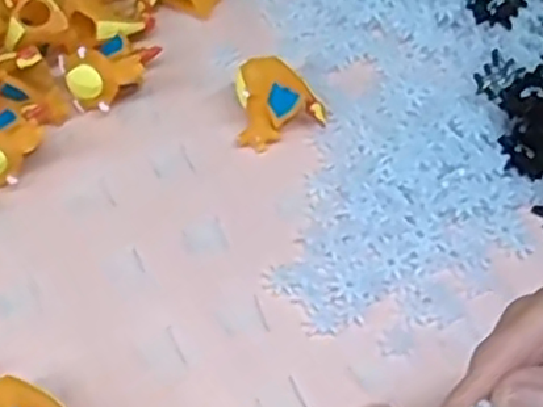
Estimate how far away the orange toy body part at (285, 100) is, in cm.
41.6
